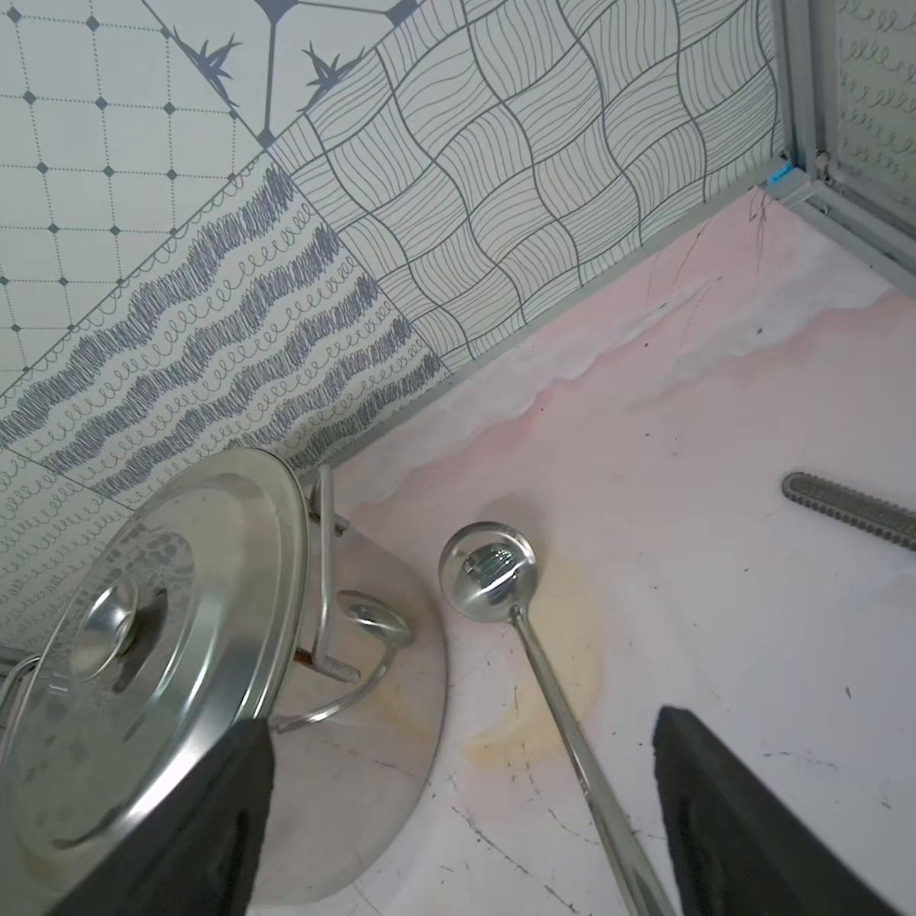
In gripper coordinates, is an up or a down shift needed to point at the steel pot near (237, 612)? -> Shift down.
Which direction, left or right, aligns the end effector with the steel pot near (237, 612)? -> My answer: left.
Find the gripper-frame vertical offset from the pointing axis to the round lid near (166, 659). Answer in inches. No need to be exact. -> Shift 5 in down.
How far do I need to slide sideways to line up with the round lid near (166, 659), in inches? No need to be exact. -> Should be 6 in to the left.
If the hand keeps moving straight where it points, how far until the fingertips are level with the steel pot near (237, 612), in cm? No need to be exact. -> Close to 15 cm.
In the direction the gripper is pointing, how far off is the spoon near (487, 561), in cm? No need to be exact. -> 23 cm from the fingertips.
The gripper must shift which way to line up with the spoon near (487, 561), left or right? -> Right for the spoon near (487, 561).
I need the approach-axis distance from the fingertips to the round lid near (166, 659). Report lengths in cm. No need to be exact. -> 13 cm more.
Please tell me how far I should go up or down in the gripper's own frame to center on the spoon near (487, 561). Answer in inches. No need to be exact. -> You'd move 6 in down.
